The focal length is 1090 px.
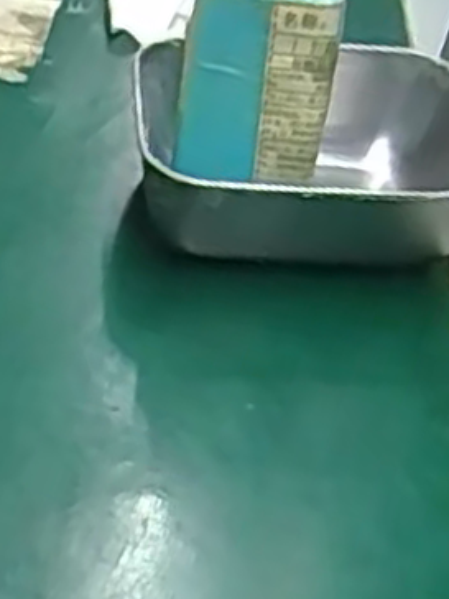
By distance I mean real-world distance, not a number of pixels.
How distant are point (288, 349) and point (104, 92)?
178 mm

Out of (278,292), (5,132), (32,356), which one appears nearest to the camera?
(32,356)

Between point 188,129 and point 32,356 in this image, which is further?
point 188,129

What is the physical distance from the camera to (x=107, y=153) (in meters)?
0.475

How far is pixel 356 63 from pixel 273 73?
0.096 m

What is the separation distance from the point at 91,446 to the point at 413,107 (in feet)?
0.701

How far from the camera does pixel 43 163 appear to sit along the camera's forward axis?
1.523ft

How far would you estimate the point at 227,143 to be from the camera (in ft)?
1.384

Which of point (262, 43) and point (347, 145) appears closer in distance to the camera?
point (262, 43)

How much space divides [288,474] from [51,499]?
0.078 meters

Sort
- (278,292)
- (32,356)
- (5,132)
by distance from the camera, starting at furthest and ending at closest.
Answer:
1. (5,132)
2. (278,292)
3. (32,356)

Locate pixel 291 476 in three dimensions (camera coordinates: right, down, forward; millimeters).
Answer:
(22, 57, 353)

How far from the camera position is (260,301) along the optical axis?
41.3cm

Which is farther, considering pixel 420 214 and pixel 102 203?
pixel 102 203

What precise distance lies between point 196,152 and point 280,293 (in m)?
0.065

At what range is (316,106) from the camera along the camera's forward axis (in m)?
0.393

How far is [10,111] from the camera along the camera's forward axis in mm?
487

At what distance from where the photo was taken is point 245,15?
1.231 ft

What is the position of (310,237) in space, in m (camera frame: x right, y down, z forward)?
(0.031, -0.022, 0.408)

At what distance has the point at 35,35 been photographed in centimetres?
54.4

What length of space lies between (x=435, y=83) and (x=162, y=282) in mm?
147

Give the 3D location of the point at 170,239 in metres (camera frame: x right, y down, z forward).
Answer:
(-0.021, -0.022, 0.415)

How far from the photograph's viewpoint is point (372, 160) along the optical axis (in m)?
0.483
